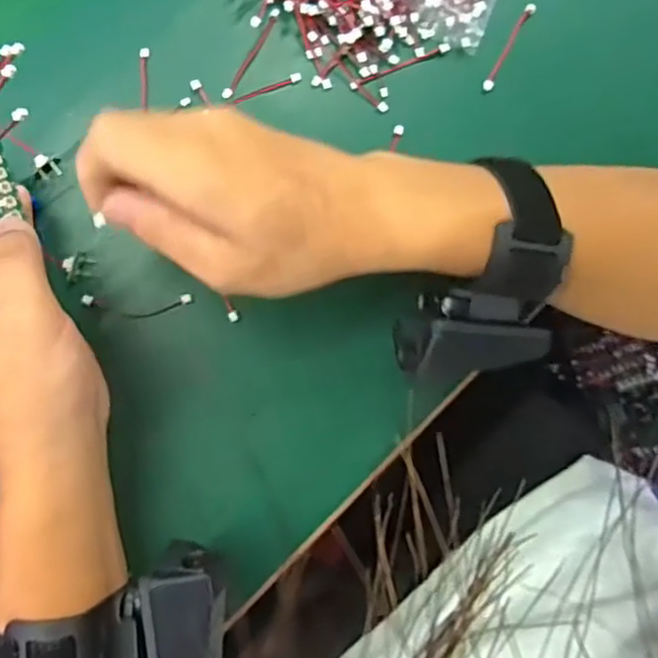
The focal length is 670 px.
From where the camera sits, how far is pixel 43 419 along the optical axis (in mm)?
253

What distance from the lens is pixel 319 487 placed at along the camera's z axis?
14.00 inches

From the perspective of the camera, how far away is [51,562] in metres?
0.262

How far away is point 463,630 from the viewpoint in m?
0.482

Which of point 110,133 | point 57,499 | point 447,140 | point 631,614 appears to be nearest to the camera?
point 110,133

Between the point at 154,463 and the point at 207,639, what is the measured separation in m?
0.089

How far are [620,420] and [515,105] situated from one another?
0.556m

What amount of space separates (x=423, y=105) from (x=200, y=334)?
17.5cm

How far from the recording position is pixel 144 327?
1.109ft

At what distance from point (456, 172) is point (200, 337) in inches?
6.09

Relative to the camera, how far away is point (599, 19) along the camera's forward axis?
15.83 inches

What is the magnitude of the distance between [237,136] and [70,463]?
0.473 feet

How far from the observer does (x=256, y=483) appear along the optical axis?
352mm

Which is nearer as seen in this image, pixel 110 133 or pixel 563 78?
pixel 110 133

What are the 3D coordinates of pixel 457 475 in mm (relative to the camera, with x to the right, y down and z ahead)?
(90, 103, 513)

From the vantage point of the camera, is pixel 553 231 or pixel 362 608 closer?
pixel 553 231

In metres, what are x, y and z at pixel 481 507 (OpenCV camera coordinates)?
(0.106, 0.125, 0.514)

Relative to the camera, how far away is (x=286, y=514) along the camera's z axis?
352mm

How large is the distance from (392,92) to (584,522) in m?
0.325

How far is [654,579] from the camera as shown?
1.581ft

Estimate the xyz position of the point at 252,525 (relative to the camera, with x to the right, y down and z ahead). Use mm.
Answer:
(-40, 97, 348)

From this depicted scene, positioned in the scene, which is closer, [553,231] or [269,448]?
[553,231]

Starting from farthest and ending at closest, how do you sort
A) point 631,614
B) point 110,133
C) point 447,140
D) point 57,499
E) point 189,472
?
1. point 631,614
2. point 447,140
3. point 189,472
4. point 57,499
5. point 110,133
